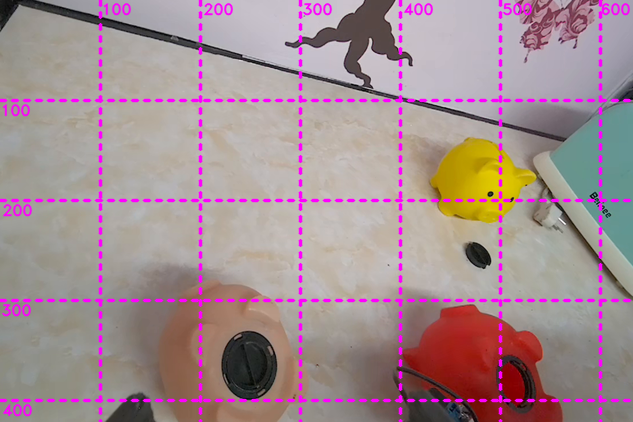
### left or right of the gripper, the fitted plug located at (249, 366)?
Left.

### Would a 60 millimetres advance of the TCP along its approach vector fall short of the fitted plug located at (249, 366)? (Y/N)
Y.

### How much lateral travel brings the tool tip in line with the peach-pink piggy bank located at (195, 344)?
Left by 53 millimetres.

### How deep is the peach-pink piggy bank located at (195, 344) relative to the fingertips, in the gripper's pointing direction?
132 millimetres.

